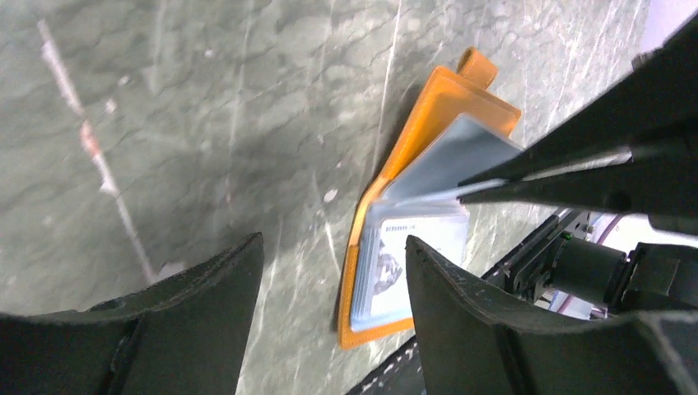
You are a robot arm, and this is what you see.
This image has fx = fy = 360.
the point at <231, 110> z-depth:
13.4cm
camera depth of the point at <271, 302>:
16.9cm
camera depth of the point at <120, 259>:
12.2cm
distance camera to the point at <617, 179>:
11.5cm
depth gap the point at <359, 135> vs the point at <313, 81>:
2.5cm
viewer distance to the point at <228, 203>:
14.2cm
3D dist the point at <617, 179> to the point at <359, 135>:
10.7cm
